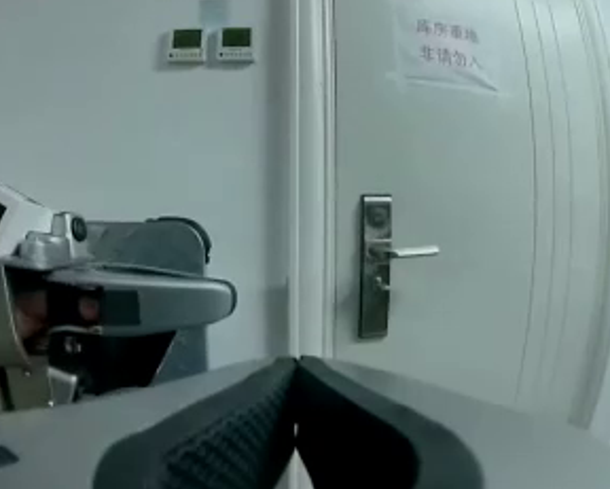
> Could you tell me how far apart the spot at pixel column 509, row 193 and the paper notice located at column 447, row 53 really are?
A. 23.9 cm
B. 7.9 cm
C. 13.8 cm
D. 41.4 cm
D
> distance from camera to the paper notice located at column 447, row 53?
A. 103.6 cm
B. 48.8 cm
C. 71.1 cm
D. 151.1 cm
C
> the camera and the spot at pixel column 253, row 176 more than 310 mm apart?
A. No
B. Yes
B
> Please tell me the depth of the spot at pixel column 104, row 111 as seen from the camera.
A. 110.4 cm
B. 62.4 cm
B
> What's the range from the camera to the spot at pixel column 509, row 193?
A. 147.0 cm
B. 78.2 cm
B
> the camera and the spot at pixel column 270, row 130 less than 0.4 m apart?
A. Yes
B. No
B
